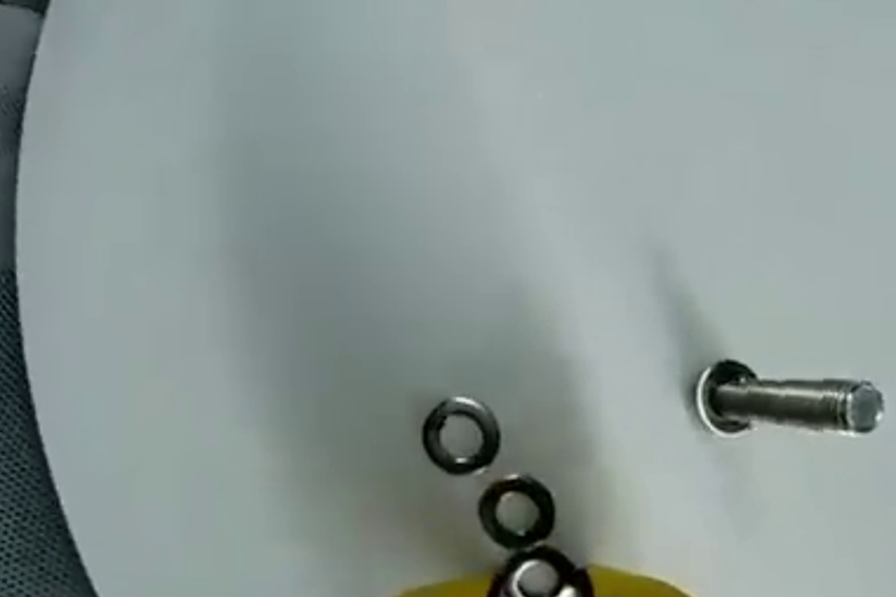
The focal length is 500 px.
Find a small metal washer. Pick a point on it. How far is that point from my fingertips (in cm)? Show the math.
Where the fingertips would meet: pixel (558, 555), depth ≈ 12.8 cm
Small metal washer: pixel (455, 407), depth ≈ 12.4 cm
Forward = object depth − fingertip depth = 12.4 − 12.8 = -0.4 cm
Right of the fingertips ≈ -2.7 cm
Down from the fingertips ≈ -4.2 cm
Total distance = √(forward² + right² + down²) = √((-0.4)² + (-2.7)² + (-4.2)²) = 5.0 cm
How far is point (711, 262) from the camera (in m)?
0.13
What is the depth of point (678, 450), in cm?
12.5
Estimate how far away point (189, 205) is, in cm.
12.5
